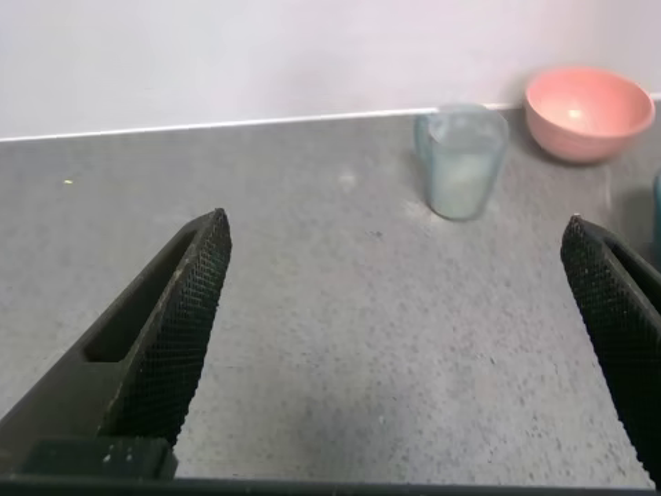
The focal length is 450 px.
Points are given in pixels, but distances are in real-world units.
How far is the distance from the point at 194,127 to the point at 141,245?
0.233 meters

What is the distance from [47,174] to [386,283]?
0.513 meters

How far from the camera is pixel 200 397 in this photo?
413mm

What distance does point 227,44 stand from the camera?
597mm

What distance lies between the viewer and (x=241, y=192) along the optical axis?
1.922ft

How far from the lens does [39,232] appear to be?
57.5 centimetres

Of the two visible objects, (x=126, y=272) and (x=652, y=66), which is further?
(x=652, y=66)

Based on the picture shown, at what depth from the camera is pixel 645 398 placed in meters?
0.082

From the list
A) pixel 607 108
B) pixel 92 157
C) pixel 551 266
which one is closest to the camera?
pixel 551 266

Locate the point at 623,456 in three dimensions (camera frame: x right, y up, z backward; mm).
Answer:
(235, -168, -341)

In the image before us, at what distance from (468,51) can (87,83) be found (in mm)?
536

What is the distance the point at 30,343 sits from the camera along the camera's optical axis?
0.471 m

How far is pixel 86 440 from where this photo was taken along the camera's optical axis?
0.064 m

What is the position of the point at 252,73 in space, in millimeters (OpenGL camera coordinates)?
(-108, 244, -627)

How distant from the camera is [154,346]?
8.1 cm

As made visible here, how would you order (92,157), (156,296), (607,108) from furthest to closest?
(92,157) → (607,108) → (156,296)

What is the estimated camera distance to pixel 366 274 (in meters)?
0.481

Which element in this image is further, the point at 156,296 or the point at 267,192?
the point at 267,192

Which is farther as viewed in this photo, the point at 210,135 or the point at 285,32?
the point at 210,135

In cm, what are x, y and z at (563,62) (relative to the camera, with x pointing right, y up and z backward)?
(32.6, 25.9, -59.7)

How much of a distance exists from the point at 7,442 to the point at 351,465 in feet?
1.113

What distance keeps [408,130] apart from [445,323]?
316 millimetres

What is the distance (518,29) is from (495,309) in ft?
1.257
